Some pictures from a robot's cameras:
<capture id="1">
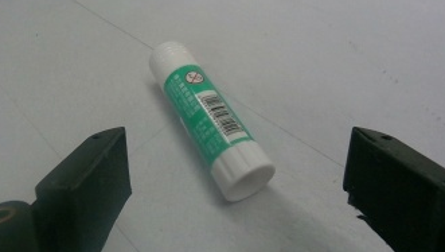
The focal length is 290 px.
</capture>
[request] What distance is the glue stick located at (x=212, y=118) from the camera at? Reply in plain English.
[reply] The glue stick located at (x=212, y=118) sits 13.4 cm from the camera.
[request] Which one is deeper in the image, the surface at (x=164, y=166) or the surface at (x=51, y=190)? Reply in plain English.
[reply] Given the surface at (x=51, y=190) and the surface at (x=164, y=166), the farther one from the lens is the surface at (x=164, y=166).
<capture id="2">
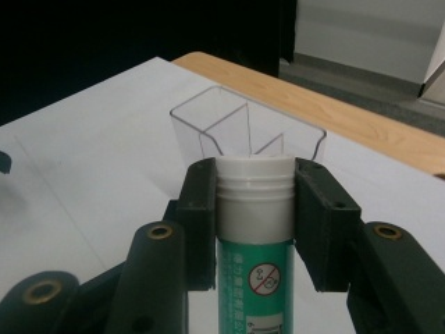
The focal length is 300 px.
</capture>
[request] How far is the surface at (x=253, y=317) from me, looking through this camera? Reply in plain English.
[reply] Seen from the camera, the surface at (x=253, y=317) lies at a depth of 8.9 cm.
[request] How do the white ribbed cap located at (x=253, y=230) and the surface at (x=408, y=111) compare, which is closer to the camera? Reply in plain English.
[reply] In the depth comparison of the white ribbed cap located at (x=253, y=230) and the surface at (x=408, y=111), the closer one is the white ribbed cap located at (x=253, y=230).
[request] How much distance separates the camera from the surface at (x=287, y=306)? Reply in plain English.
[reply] The distance between the lens and the surface at (x=287, y=306) is 9.2 cm.
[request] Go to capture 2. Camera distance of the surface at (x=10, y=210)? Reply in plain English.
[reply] The depth at the surface at (x=10, y=210) is 34.9 cm.
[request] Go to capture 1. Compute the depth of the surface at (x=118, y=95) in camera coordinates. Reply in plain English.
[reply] The surface at (x=118, y=95) lies at roughly 18.3 cm from the camera.
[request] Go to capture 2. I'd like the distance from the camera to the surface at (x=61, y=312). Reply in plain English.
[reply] The surface at (x=61, y=312) lies at roughly 5.3 cm from the camera.
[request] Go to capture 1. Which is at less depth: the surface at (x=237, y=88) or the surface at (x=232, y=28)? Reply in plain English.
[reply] Measured from the camera, the closer of the surface at (x=237, y=88) and the surface at (x=232, y=28) is the surface at (x=237, y=88).
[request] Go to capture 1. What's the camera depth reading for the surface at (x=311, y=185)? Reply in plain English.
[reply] From the lens, the surface at (x=311, y=185) is about 14.0 cm away.
